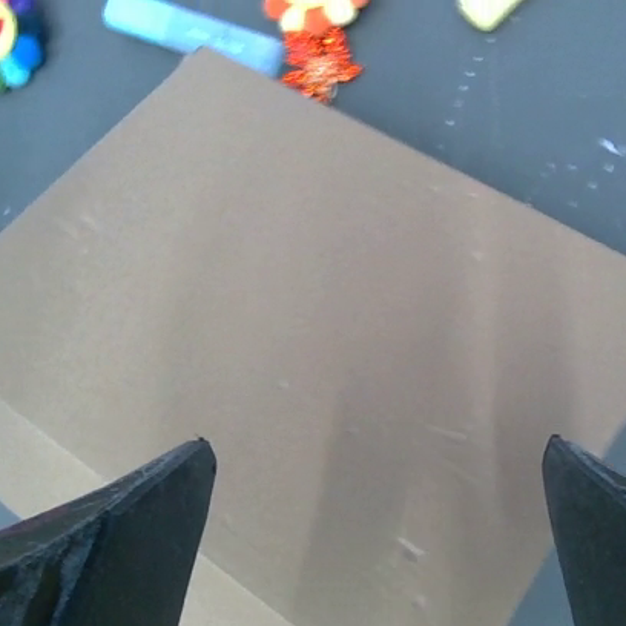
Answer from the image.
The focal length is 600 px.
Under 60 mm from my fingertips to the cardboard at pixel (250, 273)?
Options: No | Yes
No
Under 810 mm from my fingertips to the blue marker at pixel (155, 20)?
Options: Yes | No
Yes
